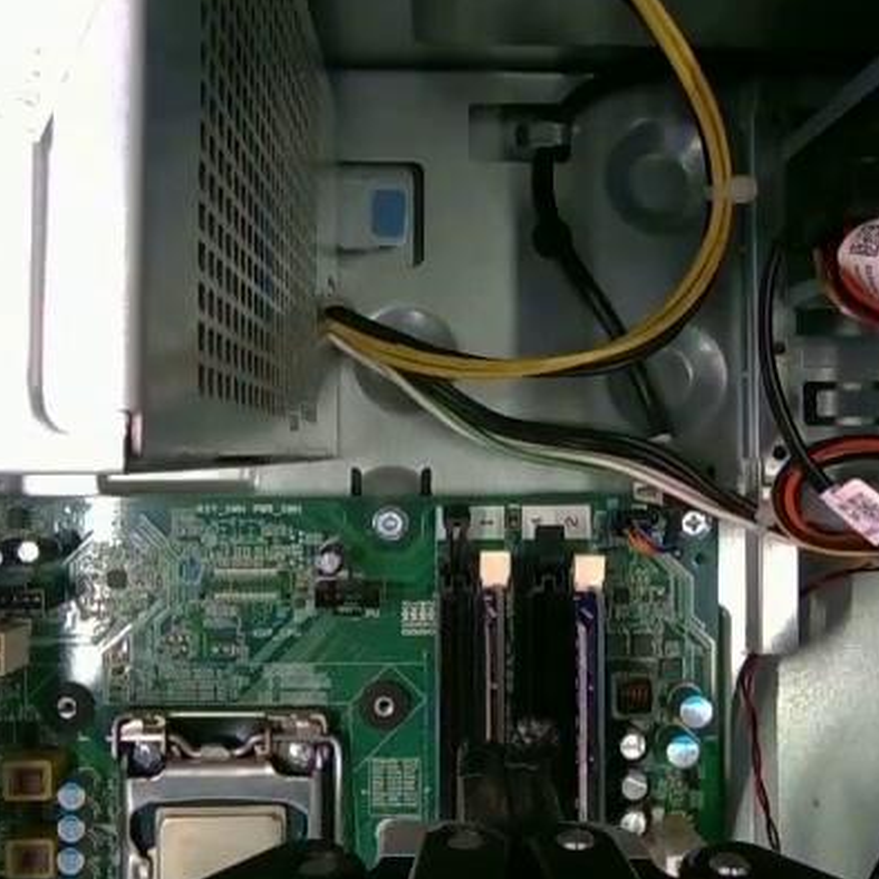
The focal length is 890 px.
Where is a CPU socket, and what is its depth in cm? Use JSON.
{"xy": [224, 788], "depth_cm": 20.3}
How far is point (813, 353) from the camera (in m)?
0.220
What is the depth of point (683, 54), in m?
0.157
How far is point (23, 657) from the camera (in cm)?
20.6
